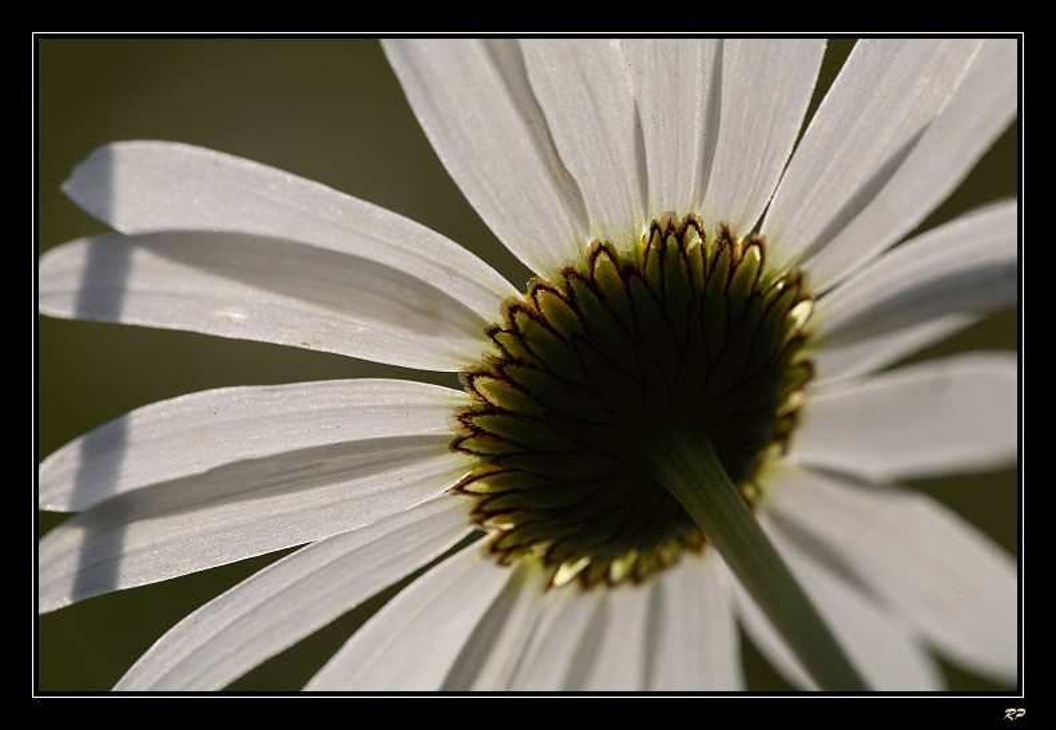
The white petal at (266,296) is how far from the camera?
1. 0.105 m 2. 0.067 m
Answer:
2.
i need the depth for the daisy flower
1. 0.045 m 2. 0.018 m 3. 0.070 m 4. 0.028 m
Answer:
3.
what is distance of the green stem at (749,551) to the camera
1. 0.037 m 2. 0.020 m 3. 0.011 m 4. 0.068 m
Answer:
4.
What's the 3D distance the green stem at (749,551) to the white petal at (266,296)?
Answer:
0.023 m.
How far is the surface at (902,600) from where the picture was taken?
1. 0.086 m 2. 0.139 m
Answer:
1.
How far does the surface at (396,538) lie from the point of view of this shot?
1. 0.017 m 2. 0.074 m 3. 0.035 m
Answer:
2.
